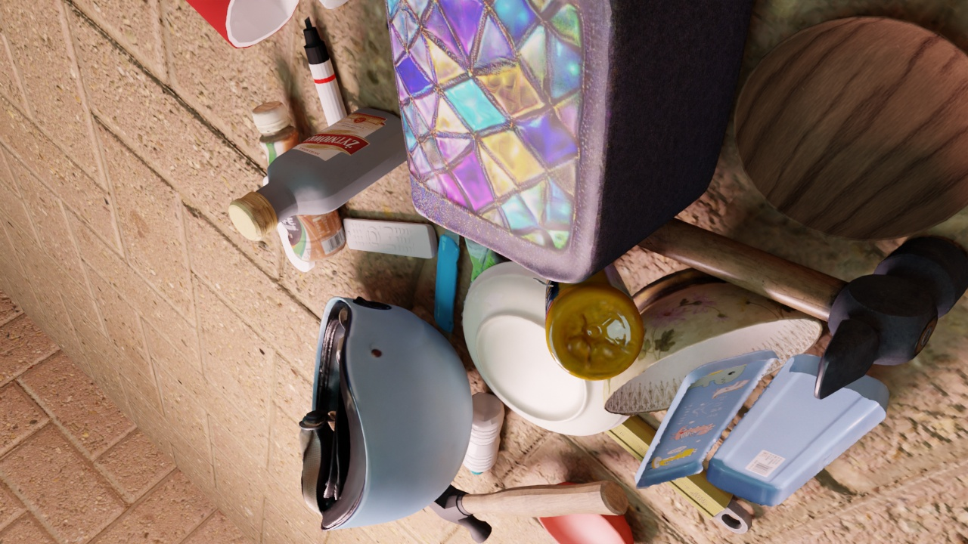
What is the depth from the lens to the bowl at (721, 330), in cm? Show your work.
Edge pixels: (606, 397), (822, 324)
True span parallel to the image plane ≈ 15.2 cm
Apparent span = √((822 − 606)² + (397 − 324)²) = 228 px
Focal length ≈ 690 px
Distance = focal length × true span ÷ apparent span = 690 × 15.2 ÷ 228 = 46.0 cm
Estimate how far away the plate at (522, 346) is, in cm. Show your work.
Edge pixels: (485, 270), (587, 435)
True span parallel to the image plane ≈ 17.1 cm
Apparent span = √((587 − 485)² + (435 − 270)²) = 194 px
Distance = focal length × true span ÷ apparent span = 690 × 17.1 ÷ 194 = 60.8 cm
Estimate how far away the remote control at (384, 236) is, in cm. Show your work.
Edge pixels: (345, 234), (437, 242)
True span parallel to the image plane ≈ 9.3 cm
Apparent span = √((437 − 345)² + (242 − 234)²) = 92 px
Distance = focal length × true span ÷ apparent span = 690 × 9.3 ÷ 92 = 69.8 cm
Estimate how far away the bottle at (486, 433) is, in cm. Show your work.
Edge pixels: (490, 393), (479, 474)
True span parallel to the image plane ≈ 9.3 cm
Apparent span = √((490 − 479)² + (474 − 393)²) = 82 px
Distance = focal length × true span ÷ apparent span = 690 × 9.3 ÷ 82 = 78.3 cm
